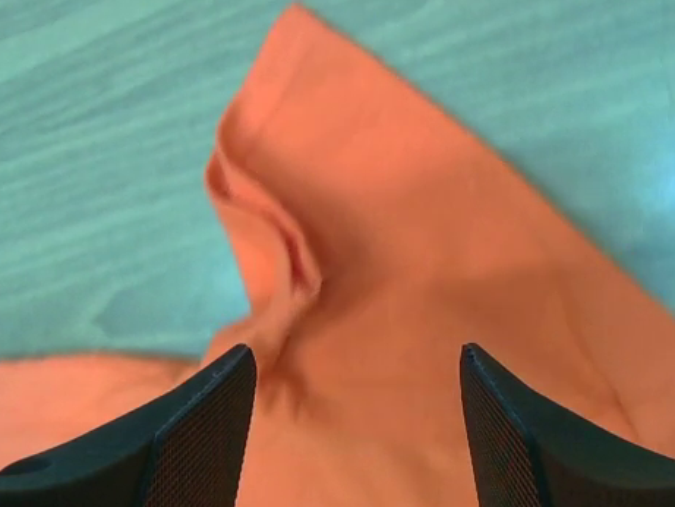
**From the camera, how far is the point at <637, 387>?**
0.187 meters

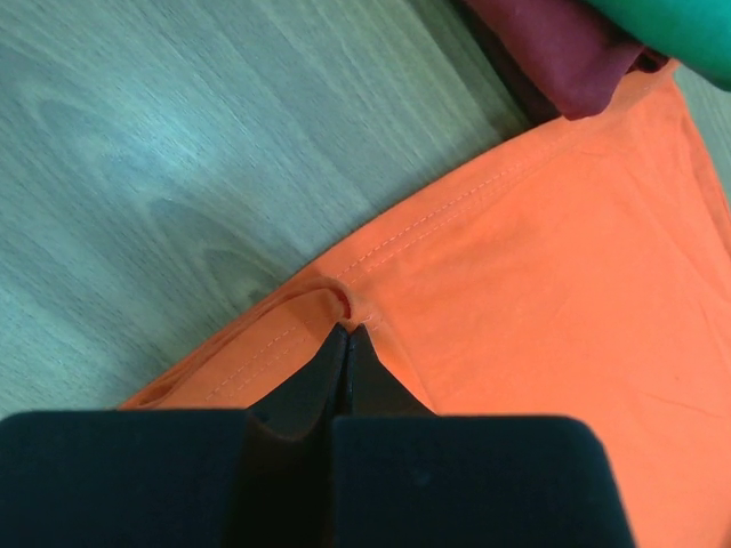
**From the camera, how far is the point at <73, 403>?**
0.162 meters

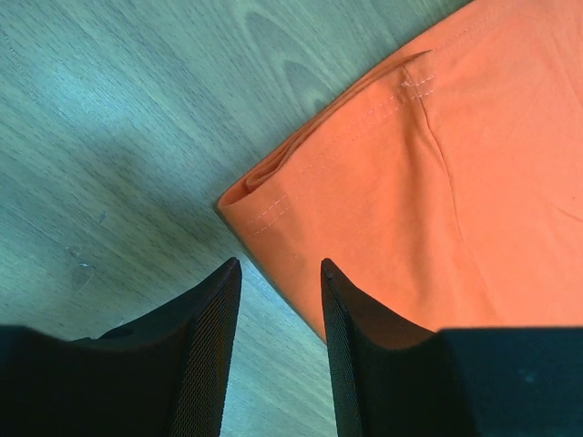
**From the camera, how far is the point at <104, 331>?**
0.148 meters

